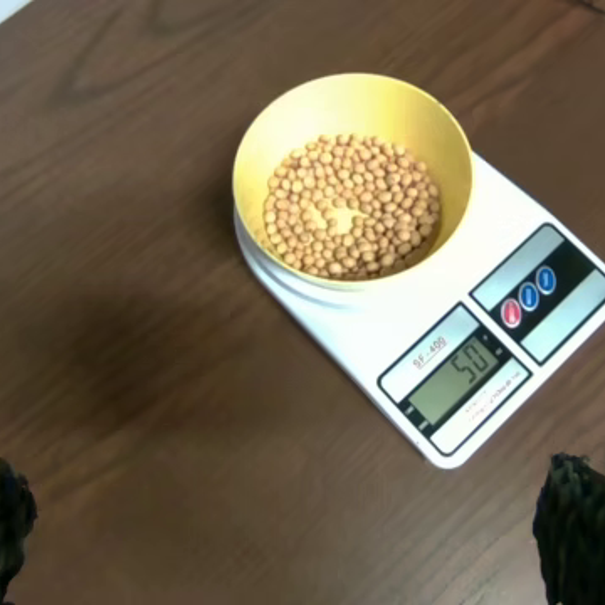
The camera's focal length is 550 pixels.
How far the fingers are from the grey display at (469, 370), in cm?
22.4 cm

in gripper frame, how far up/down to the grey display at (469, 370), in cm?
down by 9.1 cm

